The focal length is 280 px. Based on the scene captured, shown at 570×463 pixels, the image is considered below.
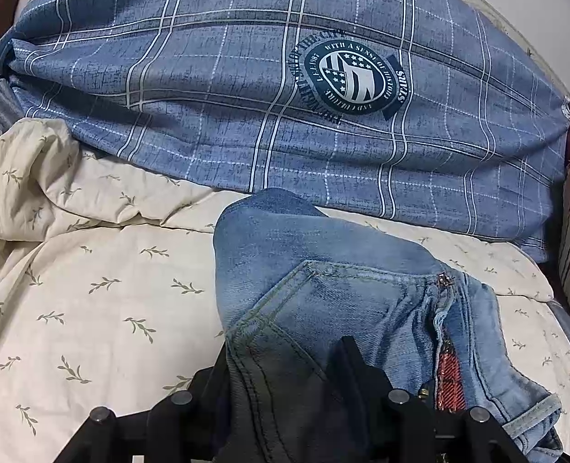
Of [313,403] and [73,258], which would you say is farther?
[73,258]

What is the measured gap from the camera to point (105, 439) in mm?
48

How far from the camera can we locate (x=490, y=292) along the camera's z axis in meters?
0.187

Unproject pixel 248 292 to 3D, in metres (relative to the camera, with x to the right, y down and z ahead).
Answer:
(-0.017, 0.028, 0.127)

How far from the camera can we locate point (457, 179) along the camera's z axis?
36.3 cm

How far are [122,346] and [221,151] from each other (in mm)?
227

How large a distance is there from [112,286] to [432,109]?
43.2 cm

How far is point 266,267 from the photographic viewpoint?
134mm

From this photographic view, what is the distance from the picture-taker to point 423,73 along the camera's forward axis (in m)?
0.317

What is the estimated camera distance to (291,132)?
30.9cm

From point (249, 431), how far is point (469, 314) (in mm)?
162

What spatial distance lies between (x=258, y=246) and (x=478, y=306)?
0.572ft

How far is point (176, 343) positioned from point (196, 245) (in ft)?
0.321

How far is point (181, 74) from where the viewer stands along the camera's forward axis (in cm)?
23.8

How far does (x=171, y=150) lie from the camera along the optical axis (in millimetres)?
287

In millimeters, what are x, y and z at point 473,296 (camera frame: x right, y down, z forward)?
(147, 45, 178)

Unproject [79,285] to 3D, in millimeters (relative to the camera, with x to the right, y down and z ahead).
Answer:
(-158, 35, 170)

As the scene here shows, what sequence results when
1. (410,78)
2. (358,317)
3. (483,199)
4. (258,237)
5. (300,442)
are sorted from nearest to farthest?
(300,442), (358,317), (258,237), (410,78), (483,199)

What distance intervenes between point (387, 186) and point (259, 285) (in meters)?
0.270

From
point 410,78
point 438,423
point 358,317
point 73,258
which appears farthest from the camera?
point 410,78

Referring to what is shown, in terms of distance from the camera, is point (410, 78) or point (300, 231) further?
point (410, 78)

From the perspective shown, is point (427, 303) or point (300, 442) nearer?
point (300, 442)

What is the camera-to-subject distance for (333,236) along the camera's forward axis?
0.152 m
